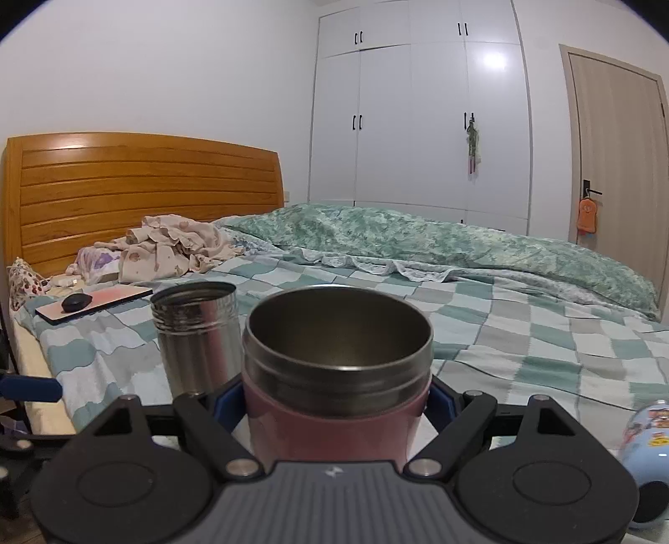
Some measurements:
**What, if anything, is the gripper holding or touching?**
The gripper appears to be holding a pink cup with a metallic rim between its jaws.

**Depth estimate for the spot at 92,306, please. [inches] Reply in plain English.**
As far as I can tell, the spot at 92,306 is 21.0 inches from the camera.

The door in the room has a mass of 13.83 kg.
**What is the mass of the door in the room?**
13.83 kg

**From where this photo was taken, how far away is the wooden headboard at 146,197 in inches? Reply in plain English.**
The depth at the wooden headboard at 146,197 is 48.7 inches.

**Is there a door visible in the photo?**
Yes, there is.

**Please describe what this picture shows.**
The picture shows a black gripper around a pink metal-rimmed cup in a bedroom, with another metallic container beside it, a bed with checked bedding, white wardrobes and a door behind.

